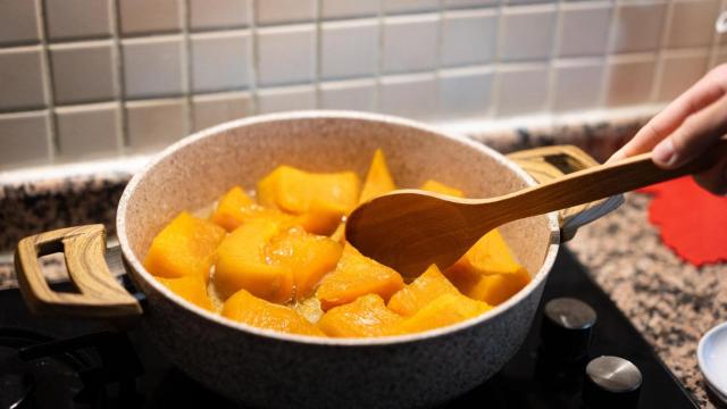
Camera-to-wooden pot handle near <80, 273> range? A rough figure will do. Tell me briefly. 689 millimetres from the camera.
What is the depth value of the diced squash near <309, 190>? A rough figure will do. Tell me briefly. Depth: 843 millimetres.
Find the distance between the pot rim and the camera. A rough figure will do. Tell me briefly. Its depth is about 657 millimetres.
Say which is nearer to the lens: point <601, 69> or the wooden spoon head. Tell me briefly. That would be the wooden spoon head.
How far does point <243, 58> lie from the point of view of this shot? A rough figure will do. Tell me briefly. Somewhere near 869 millimetres.
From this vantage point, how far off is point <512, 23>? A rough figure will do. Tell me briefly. About 914 millimetres.
